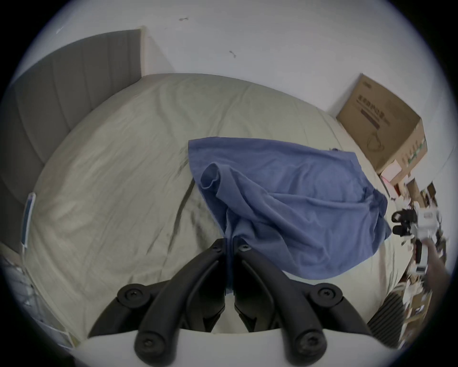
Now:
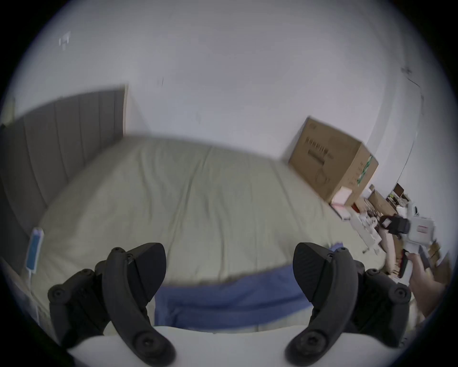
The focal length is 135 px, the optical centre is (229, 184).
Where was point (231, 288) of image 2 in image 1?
hidden
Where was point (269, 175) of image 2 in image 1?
[320, 124]
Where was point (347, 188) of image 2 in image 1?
[398, 165]
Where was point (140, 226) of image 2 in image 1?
[140, 166]
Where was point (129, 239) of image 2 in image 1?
[120, 187]
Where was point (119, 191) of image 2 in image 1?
[123, 125]
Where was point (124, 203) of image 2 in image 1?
[125, 138]
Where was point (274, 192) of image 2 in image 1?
[330, 144]
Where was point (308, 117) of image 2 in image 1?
[362, 74]
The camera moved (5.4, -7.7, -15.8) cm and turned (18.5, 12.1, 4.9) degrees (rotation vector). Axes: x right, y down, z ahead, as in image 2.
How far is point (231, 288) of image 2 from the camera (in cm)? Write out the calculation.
Match in image 1: hidden, so can't triangulate
Estimated depth ~ 27.2 cm
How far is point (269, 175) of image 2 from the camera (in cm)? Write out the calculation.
Match in image 1: (320, 124)
Lens distortion: too large to triangulate
Estimated depth ~ 89.0 cm
